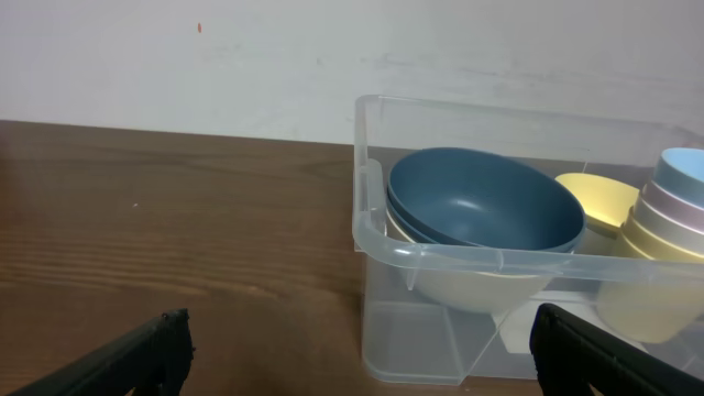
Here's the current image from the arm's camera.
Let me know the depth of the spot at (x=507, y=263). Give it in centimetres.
Around 17.6 cm
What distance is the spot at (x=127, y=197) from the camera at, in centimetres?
Around 42.3 cm
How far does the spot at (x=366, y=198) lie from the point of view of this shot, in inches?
Around 8.2 in
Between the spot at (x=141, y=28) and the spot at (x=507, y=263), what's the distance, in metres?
Around 0.581 m
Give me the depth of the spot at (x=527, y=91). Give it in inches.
Around 22.7 in
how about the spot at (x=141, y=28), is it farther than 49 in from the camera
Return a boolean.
False
